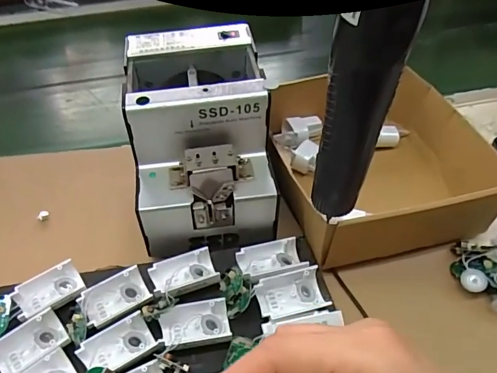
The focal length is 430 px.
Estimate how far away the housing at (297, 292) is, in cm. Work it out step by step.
Endpoints: (258, 302), (318, 286)
True size ≈ 5.3 cm
Size in pixels = √((318 - 258)² + (302 - 286)²) = 62 px
Distance = focal length · true size / size in pixels = 430 · 5.3 / 62 = 36.8 cm
